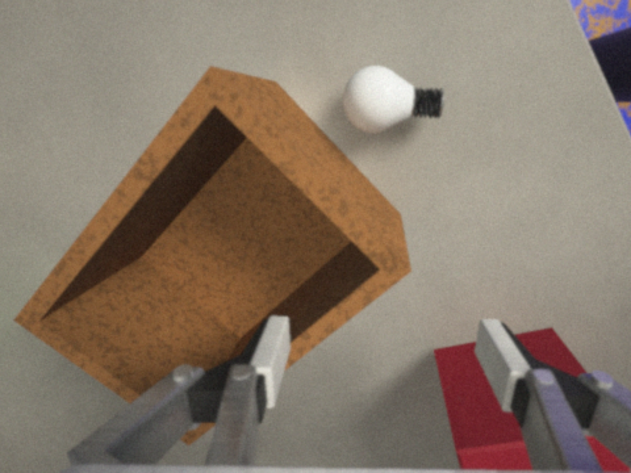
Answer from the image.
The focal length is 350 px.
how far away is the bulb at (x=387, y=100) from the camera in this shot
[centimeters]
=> 12.7
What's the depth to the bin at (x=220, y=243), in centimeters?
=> 18.5
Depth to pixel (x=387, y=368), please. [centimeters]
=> 19.8
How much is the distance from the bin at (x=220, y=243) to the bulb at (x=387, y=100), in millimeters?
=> 109
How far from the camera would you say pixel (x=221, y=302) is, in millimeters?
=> 198
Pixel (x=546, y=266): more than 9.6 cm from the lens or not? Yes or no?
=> Yes
